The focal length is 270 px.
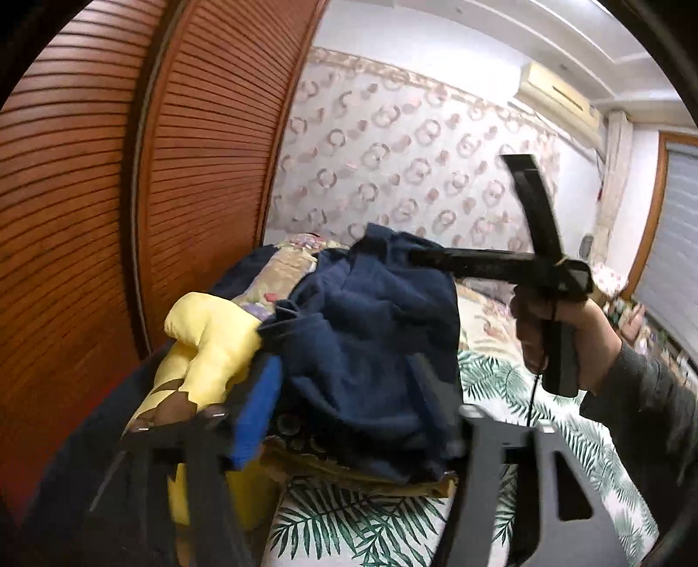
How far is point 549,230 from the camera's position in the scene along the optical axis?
205 mm

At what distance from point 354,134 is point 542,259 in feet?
6.07

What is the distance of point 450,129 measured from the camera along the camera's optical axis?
1565 mm

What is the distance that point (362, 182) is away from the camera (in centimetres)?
184.6

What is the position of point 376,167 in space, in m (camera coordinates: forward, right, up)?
(1.779, 0.244, 0.910)

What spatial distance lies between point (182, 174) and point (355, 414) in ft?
2.11

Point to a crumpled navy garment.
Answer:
(371, 349)

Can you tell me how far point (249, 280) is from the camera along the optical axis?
845 mm

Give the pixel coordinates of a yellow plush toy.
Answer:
[210,336]

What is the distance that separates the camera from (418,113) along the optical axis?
155.5 cm

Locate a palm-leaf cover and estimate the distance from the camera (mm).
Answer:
(502, 380), 329 mm

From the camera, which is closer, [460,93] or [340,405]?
[340,405]

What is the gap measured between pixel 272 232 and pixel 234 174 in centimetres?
139.1

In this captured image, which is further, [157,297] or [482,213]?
[482,213]

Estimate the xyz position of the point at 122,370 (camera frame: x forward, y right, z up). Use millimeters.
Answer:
(494, -561, -196)

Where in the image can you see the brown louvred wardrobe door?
(87,196)

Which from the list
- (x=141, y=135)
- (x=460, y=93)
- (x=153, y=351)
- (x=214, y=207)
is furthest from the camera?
(x=460, y=93)

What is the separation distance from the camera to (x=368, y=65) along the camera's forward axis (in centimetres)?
143.1

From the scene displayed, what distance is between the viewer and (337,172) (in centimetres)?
183.6

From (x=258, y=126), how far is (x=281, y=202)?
127.0 centimetres

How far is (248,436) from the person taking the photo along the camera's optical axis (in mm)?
72
